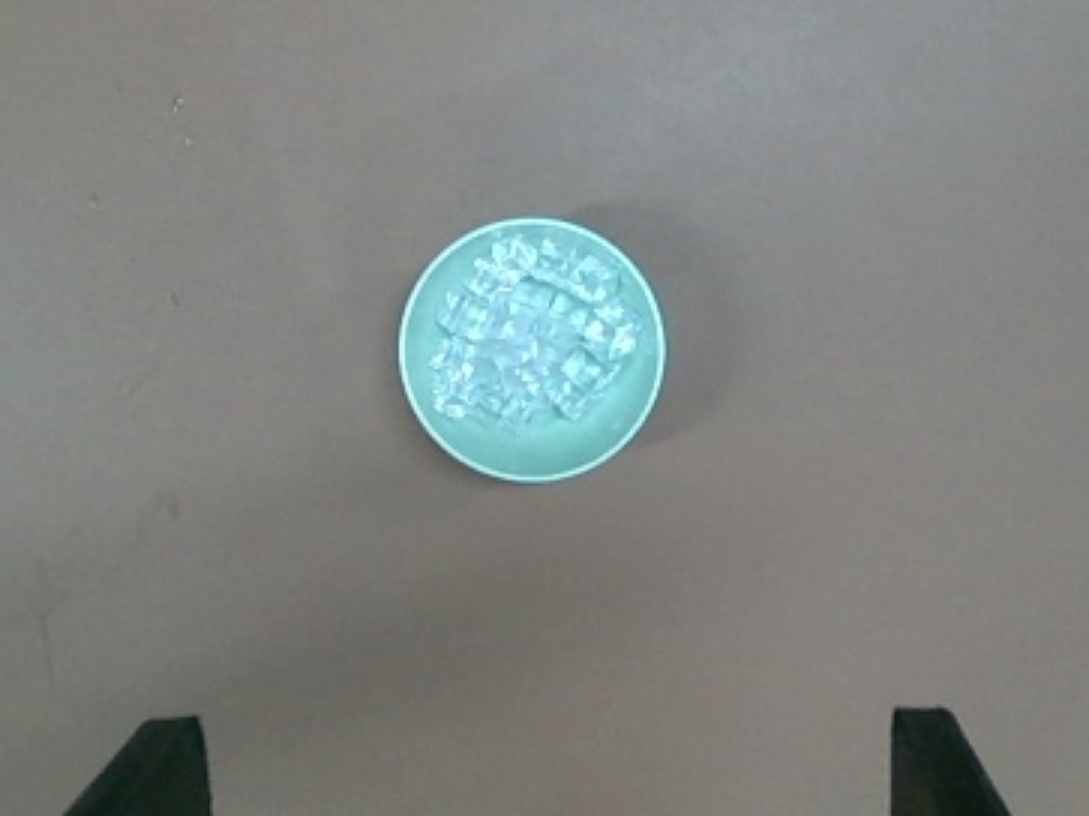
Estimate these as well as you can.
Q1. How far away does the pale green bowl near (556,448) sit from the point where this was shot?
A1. About 61.0 centimeters.

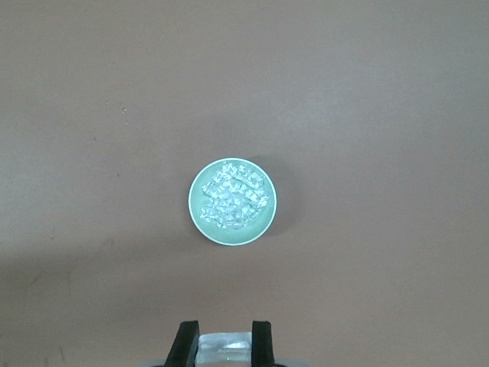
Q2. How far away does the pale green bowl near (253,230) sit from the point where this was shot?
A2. About 60.6 centimeters.

